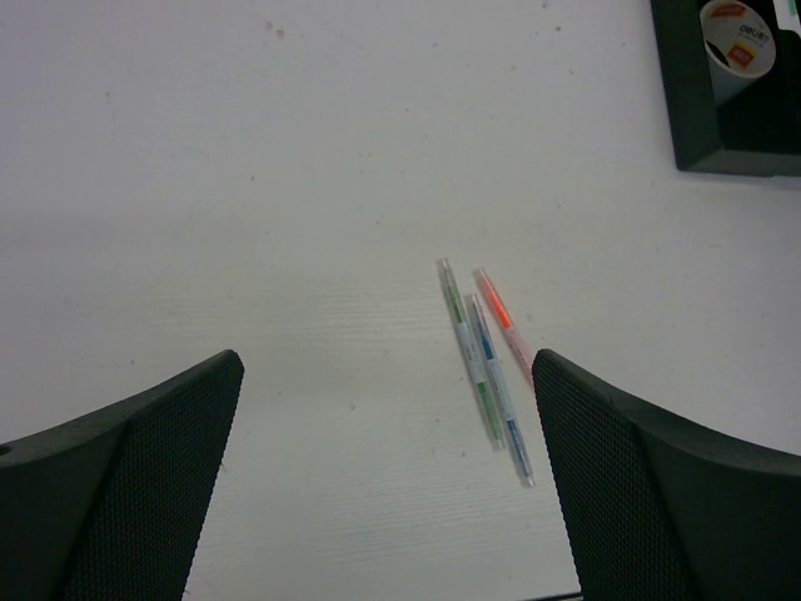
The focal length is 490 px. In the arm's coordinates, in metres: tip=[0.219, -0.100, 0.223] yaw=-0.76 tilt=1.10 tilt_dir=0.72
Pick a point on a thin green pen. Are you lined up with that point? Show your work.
Thin green pen: pixel (466, 337)
Spot straight below the gripper: (338, 409)
Offset right in the picture ≈ 0.094 m
Offset up in the picture ≈ 0.055 m
Picture right, in the arm's axes = (cos(yaw), sin(yaw)) = (cos(-0.76), sin(-0.76)) = (0.725, -0.689)
Picture up, in the arm's axes = (-sin(yaw), cos(yaw)) = (0.689, 0.725)
Move = offset right × picture right + offset up × picture up = 0.094 × (0.725, -0.689) + 0.055 × (0.689, 0.725) = (0.106, -0.025) m
Goal = tip + move = (0.219, -0.100) + (0.106, -0.025) = (0.325, -0.125) m
Length of the move = √(0.106² + (-0.025)²) = 0.109 m
Lined up (within 0.02 m)? 0.109 ≥ 0.02, so no
